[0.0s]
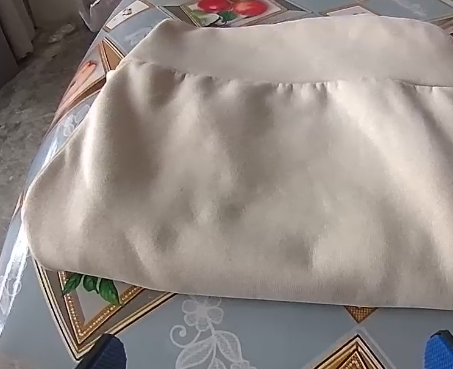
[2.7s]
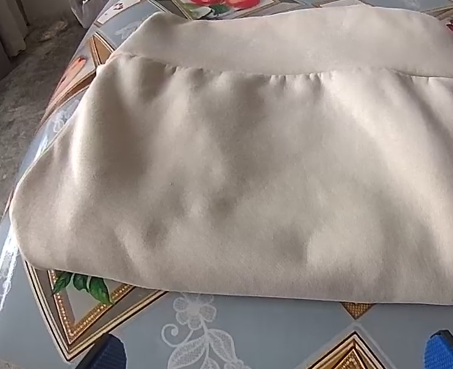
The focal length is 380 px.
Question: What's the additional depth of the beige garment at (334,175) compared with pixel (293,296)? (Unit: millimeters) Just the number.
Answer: 30

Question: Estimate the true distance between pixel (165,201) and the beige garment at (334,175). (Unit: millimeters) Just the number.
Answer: 92

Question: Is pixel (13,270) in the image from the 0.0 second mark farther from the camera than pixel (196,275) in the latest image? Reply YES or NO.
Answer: YES.

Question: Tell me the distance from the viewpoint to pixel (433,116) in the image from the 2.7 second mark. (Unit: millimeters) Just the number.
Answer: 198

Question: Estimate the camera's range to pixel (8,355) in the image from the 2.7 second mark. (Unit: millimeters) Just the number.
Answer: 179

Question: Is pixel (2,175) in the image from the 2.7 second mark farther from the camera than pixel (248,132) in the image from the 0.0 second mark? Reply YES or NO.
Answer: YES.

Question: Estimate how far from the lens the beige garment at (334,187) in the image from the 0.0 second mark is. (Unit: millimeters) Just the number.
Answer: 202

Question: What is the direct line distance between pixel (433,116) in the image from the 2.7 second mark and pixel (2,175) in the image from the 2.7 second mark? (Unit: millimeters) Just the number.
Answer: 1071

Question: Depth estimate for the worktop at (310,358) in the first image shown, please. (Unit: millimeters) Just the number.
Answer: 168

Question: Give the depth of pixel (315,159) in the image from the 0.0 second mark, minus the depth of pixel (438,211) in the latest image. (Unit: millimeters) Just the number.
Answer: 51

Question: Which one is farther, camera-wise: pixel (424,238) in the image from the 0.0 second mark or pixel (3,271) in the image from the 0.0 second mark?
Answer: pixel (3,271) in the image from the 0.0 second mark

